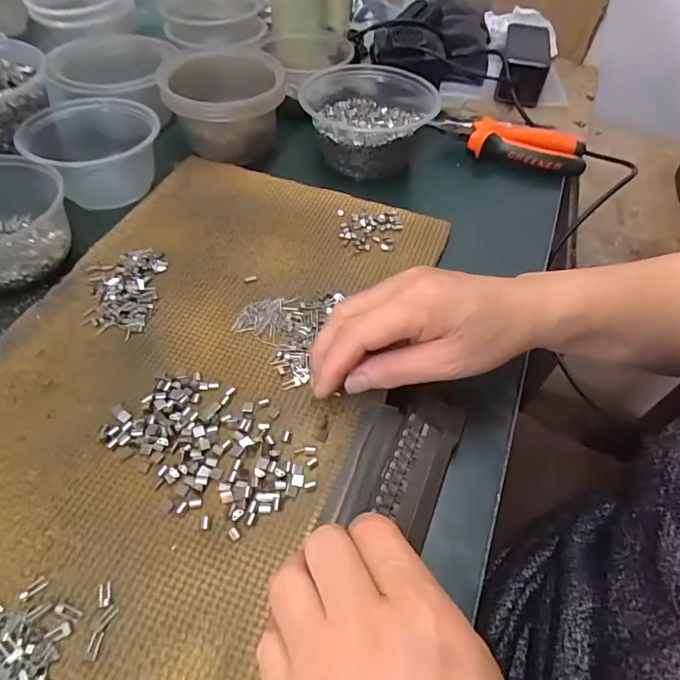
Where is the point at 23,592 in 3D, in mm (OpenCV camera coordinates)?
(-153, 123, 226)

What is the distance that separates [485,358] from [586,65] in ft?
2.02

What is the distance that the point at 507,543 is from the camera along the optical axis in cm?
37.8

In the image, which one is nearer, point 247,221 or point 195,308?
point 195,308

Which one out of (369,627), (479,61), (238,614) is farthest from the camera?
(479,61)

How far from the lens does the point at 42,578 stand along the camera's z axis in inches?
9.08

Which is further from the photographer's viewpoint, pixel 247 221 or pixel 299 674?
pixel 247 221

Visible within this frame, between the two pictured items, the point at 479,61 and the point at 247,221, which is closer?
the point at 247,221

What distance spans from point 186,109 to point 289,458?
32.3cm

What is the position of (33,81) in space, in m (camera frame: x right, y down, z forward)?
(-0.270, -0.227, 0.410)

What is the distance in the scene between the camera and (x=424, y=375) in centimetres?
26.0

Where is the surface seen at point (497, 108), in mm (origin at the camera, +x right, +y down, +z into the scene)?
(193, -283, 569)

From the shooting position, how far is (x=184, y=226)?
1.314 ft

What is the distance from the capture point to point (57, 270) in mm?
362

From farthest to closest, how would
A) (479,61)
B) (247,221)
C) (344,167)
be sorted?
(479,61)
(344,167)
(247,221)

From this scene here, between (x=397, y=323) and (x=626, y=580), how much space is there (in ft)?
0.49

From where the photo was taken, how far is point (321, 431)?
11.30 inches

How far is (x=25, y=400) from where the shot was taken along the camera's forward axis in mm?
297

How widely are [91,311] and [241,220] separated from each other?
0.14 metres

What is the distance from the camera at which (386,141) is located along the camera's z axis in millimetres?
435

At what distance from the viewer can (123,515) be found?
0.25 m

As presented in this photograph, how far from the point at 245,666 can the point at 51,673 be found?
0.09 meters

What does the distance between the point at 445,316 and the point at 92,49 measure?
54.0 cm
